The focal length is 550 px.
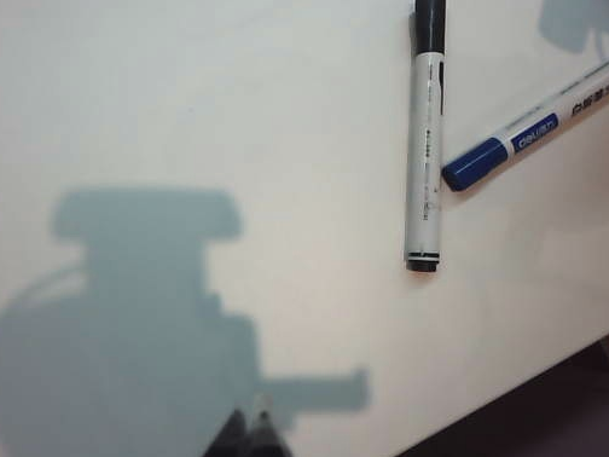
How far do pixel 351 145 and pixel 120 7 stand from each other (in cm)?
13.9

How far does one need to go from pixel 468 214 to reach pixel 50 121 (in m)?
0.22

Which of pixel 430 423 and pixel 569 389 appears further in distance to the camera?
pixel 569 389

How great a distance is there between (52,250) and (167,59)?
11.2cm

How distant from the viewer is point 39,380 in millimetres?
265

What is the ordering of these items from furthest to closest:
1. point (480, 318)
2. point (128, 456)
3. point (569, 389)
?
point (569, 389)
point (480, 318)
point (128, 456)

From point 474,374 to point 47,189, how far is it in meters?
0.23

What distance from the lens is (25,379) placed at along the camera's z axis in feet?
0.87

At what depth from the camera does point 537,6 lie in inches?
11.94

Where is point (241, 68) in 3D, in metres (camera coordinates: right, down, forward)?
(-0.033, -0.084, 0.286)

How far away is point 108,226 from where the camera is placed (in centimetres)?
27.3

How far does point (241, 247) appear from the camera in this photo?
278 millimetres

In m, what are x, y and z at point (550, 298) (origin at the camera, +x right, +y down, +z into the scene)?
(0.129, 0.036, 0.290)

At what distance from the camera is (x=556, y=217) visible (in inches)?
11.59

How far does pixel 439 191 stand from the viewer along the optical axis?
0.28 m

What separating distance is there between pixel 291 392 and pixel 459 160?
0.474 ft

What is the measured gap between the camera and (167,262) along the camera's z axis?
10.81 inches

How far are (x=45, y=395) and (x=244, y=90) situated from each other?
17.9cm

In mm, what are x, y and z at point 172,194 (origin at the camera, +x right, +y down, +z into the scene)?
(-67, -17, 277)

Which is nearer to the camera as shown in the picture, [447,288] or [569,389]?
[447,288]

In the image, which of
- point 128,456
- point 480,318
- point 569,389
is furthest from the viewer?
point 569,389

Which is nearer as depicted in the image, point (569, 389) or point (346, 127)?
point (346, 127)

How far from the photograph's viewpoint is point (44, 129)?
0.27 m
